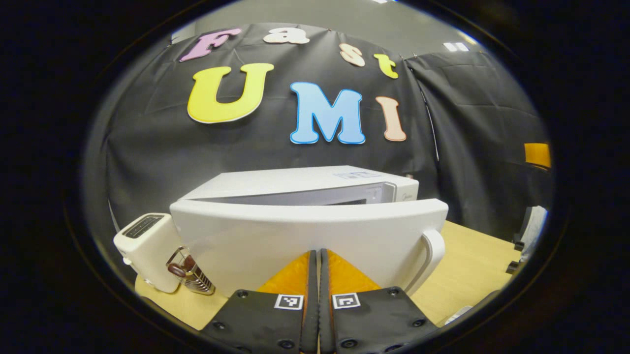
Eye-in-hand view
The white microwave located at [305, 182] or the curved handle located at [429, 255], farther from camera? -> The white microwave
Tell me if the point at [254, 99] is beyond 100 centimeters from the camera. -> Nope
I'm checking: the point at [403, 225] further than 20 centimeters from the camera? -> Nope
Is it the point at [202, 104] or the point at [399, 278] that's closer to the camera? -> The point at [399, 278]
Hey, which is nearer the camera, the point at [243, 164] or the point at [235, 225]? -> The point at [235, 225]
